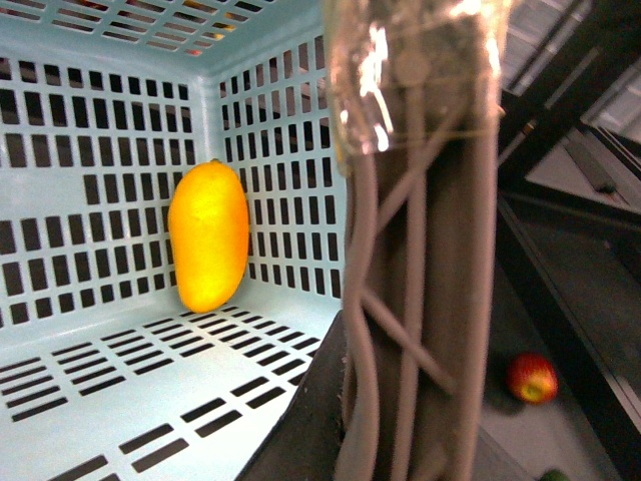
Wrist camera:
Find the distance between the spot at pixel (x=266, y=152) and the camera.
Roughly 12.1 inches from the viewpoint.
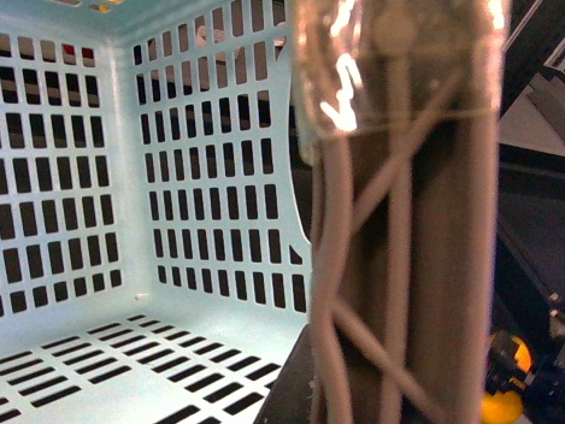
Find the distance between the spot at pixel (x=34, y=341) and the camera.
Roughly 11.9 inches from the viewpoint.
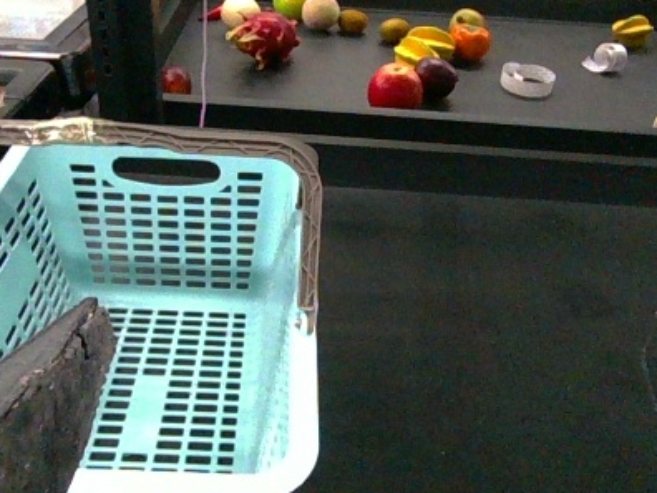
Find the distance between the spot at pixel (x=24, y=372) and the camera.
Roughly 3.1 inches from the viewpoint.
